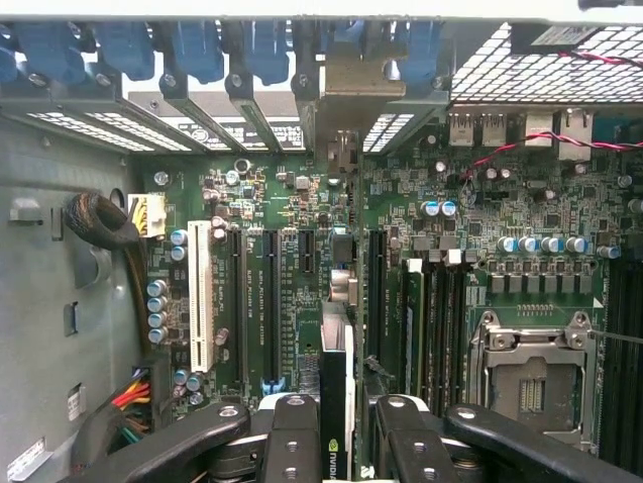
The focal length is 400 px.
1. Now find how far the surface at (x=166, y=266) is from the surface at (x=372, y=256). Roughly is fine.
Around 12 centimeters, point to point.
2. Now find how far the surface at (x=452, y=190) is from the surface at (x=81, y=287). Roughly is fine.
Around 20 centimeters, point to point.
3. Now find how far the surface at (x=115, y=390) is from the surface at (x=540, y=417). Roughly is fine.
Around 25 centimeters, point to point.
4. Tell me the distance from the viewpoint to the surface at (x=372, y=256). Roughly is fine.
Roughly 23 centimeters.
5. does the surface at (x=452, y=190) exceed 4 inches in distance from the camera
Yes
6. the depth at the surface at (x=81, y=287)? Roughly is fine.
Its depth is about 18 centimeters.
